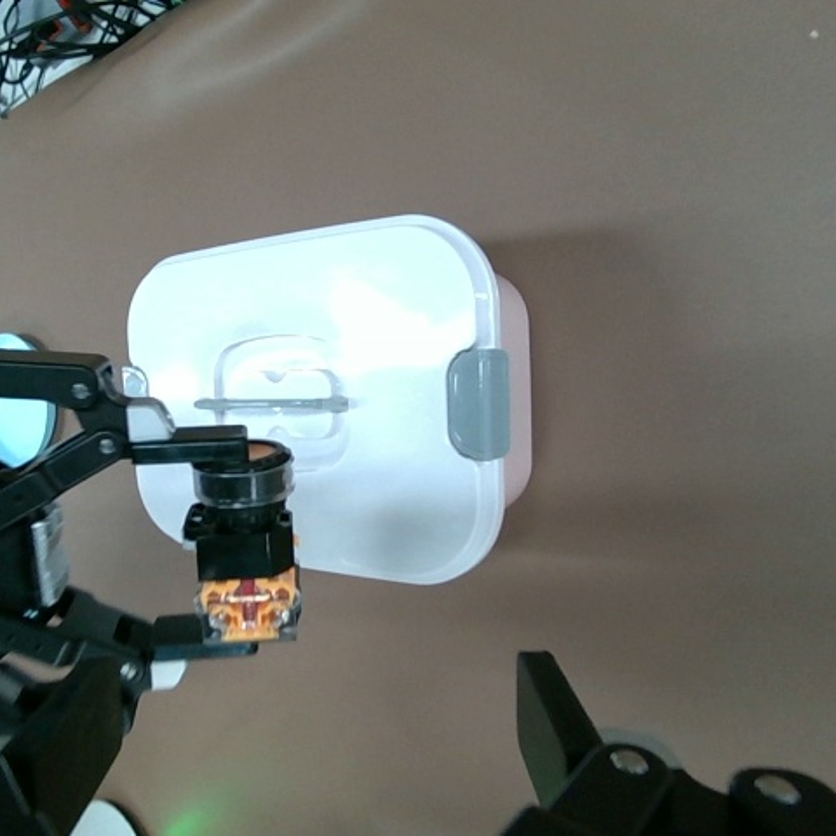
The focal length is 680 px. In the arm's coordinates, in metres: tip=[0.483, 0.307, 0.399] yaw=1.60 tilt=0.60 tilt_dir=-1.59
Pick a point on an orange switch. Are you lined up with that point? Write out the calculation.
Orange switch: at (246, 549)
Spot straight below the gripper: (652, 459)
Gap right in the image ~ -0.052 m
Gap up in the image ~ 0.015 m (as if seen from straight overhead; perspective puts the point's pixel below the landing spot)
Image right, in the arm's axes = (cos(yaw), sin(yaw)) = (cos(1.60), sin(1.60)) = (-0.029, 1.000)
Image up, in the arm's axes = (-sin(yaw), cos(yaw)) = (-1.000, -0.029)
Move = gap right * image right + gap up * image up = -0.052 * (-0.029, 1.000) + 0.015 * (-1.000, -0.029) = (-0.013, -0.052) m
Goal = tip + move = (0.483, 0.307) + (-0.013, -0.052) = (0.470, 0.255) m
Distance to move = sqrt((-0.013)**2 + (-0.052)**2) = 0.054 m
Lined up (within 0.02 m)? 0.054 >= 0.02, so no
